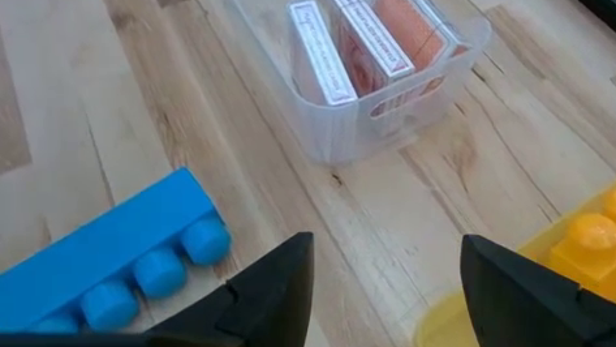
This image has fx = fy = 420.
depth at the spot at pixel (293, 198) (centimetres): 30.4
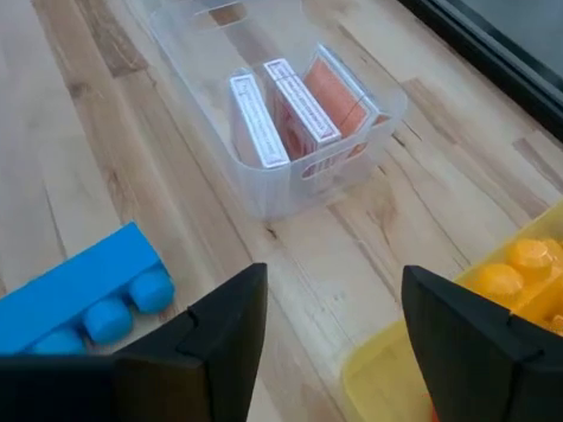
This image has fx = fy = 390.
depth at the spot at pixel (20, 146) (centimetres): 35.4
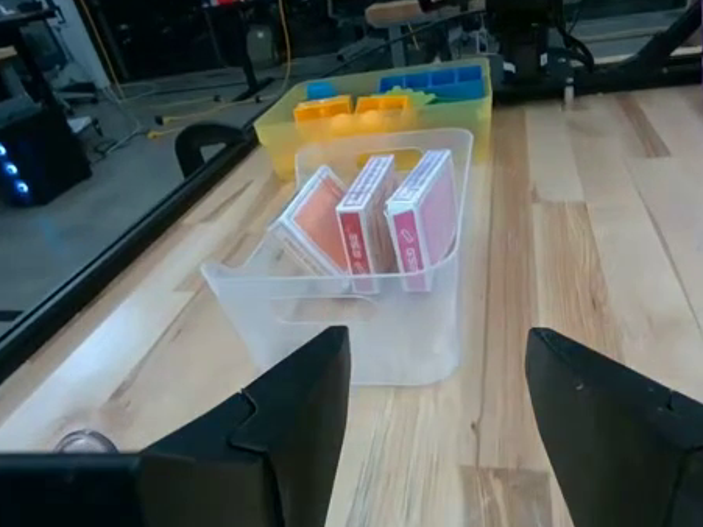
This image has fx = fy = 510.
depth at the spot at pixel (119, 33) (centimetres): 538.7
